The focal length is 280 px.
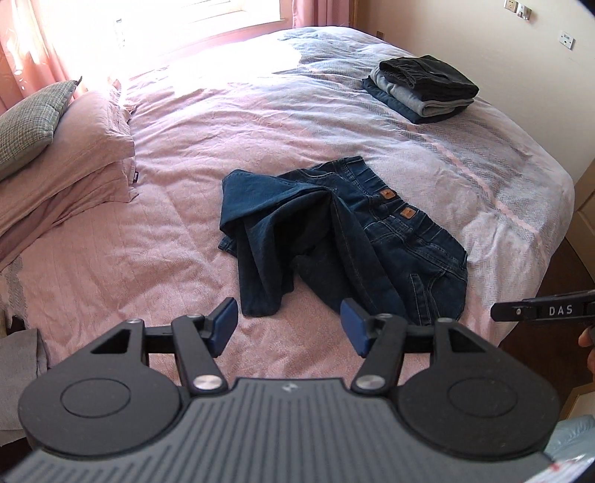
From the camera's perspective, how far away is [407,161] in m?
0.617

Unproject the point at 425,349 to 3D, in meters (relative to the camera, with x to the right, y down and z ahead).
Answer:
(0.049, 0.041, 0.087)

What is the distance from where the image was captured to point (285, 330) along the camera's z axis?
0.411 m

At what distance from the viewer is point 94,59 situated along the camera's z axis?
1.057 m

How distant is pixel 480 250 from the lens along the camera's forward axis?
48.0 centimetres

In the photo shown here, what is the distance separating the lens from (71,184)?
20.35 inches

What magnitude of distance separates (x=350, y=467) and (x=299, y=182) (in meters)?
0.541

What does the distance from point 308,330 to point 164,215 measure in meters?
0.369

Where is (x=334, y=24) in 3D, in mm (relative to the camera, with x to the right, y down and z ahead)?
(337, -1606, 1616)

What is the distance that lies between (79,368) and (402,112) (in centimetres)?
88.8

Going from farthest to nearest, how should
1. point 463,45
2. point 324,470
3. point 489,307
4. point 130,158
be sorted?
point 463,45, point 130,158, point 489,307, point 324,470

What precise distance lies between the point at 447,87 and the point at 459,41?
1.231m

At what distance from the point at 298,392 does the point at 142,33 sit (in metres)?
2.665

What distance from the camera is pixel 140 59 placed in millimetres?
1437

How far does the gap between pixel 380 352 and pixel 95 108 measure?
795 mm

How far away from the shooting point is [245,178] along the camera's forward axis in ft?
1.762

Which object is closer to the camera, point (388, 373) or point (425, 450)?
point (425, 450)

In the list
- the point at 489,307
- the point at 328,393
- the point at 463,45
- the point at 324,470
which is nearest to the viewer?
the point at 324,470

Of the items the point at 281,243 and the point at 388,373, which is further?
the point at 281,243

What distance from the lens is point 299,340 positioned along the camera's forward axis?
0.400 meters

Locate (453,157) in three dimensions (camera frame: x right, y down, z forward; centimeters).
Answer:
(44.0, -21.7, 63.3)

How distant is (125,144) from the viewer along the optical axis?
546 mm

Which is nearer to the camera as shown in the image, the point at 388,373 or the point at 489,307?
the point at 388,373
